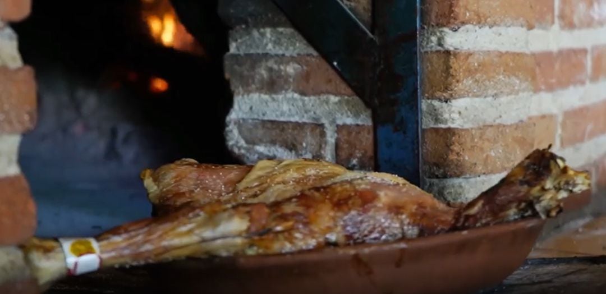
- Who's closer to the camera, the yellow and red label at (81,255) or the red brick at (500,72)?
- The yellow and red label, it seems.
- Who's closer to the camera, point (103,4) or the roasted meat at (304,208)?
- The roasted meat at (304,208), it seems.
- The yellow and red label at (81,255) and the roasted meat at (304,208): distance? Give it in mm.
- About 180 mm, straight-line.
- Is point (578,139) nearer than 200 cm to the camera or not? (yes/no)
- Yes
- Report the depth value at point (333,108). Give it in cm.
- Depth: 128.5 cm.
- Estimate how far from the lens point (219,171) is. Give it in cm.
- Roughly 107.6 cm.
